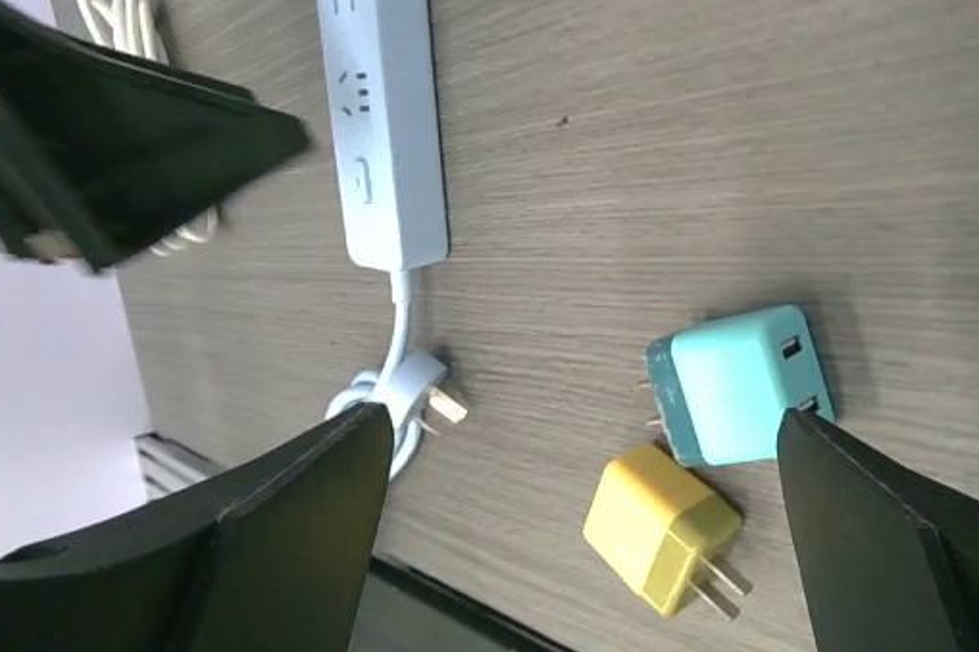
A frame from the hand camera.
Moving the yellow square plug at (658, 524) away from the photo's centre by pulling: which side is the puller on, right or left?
Right.
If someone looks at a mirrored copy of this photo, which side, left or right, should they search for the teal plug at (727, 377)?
Left.
